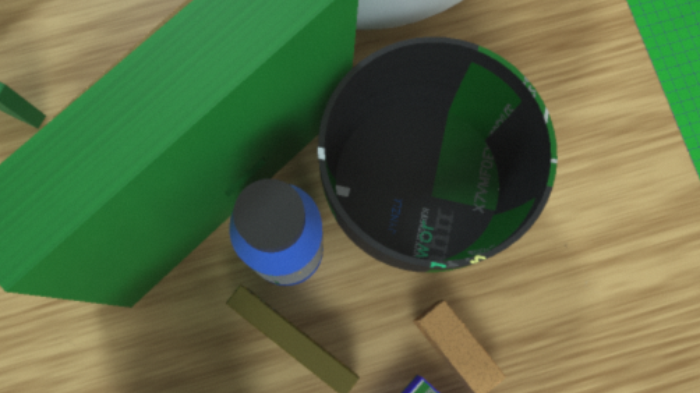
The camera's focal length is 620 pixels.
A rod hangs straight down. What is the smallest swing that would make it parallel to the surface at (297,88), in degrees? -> 0°.
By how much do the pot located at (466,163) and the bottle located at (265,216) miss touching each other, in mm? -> 8 mm.
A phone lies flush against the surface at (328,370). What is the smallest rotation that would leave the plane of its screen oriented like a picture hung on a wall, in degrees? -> 90°.
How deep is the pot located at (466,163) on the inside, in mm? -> 71 mm.
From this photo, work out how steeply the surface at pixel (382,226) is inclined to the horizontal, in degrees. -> 0°.
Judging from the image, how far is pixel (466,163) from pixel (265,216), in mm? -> 164 mm.
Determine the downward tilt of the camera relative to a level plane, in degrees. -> 77°.
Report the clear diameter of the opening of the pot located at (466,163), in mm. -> 112 mm.
